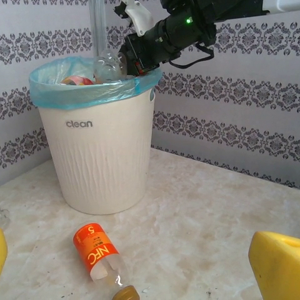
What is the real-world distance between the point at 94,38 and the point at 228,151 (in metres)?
0.581

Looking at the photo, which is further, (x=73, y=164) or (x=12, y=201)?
(x=12, y=201)

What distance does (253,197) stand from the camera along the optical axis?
61.6 centimetres

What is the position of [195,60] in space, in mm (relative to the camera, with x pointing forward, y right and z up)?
(721, 130, 257)

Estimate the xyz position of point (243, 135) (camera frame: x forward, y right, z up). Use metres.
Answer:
(0.743, 0.269, 0.043)

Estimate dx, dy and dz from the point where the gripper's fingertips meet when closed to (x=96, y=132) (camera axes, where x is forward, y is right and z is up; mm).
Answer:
(342, -88, 67)

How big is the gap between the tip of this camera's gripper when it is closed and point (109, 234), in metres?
0.437

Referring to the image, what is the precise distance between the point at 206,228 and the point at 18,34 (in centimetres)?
65.6

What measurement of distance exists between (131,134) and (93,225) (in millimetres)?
184

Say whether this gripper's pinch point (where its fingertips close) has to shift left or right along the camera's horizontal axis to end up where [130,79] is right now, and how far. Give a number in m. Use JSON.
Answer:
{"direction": "left", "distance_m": 0.026}

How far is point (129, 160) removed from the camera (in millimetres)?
507

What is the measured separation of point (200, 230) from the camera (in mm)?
518

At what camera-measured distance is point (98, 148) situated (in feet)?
1.495

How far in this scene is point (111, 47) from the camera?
2.769 feet

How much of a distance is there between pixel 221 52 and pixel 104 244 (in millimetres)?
568

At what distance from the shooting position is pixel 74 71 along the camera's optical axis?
0.602 metres

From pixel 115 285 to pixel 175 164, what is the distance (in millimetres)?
421

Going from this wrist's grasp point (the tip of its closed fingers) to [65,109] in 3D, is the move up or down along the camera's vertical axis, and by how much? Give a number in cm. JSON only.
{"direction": "up", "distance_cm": 10.3}

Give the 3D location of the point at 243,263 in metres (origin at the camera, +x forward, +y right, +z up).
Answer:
(0.450, 0.166, -0.203)

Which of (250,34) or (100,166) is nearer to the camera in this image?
(100,166)

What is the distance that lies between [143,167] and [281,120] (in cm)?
39.4

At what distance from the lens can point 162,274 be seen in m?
0.426

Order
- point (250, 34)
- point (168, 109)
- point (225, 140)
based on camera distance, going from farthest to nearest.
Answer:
point (168, 109)
point (225, 140)
point (250, 34)

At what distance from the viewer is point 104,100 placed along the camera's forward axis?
0.406m

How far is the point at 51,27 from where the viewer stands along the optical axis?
68.3 cm

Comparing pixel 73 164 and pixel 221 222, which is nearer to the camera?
pixel 73 164

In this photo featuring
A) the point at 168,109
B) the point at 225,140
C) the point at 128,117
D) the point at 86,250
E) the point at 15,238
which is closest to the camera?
the point at 86,250
